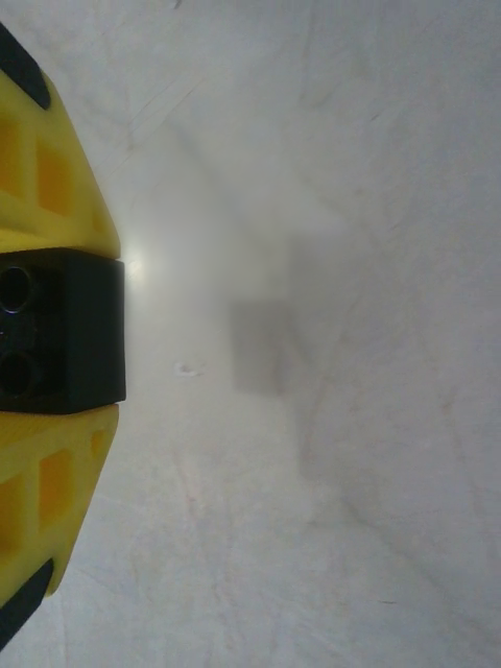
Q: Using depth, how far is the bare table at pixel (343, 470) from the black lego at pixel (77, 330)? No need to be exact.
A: approx 10 centimetres
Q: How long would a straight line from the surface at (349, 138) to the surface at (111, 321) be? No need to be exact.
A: Around 10 centimetres, point to point.
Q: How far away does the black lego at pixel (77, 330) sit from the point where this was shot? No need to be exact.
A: Roughly 8 centimetres from the viewpoint.
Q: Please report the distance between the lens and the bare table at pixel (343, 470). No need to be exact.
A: About 14 centimetres from the camera.
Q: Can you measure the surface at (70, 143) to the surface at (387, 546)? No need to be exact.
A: Just about 15 centimetres.
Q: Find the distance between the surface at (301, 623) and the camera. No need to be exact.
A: Its depth is about 15 centimetres.
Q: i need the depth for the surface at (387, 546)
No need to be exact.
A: Maybe 14 centimetres.
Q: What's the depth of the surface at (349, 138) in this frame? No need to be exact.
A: It's about 14 centimetres away.
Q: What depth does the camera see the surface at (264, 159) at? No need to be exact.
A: The camera is 15 centimetres from the surface at (264, 159).
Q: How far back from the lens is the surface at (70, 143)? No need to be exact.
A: Looks like 7 centimetres.
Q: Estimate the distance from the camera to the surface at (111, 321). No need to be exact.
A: It's 9 centimetres away.
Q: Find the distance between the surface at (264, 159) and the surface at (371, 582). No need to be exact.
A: I get 15 centimetres.
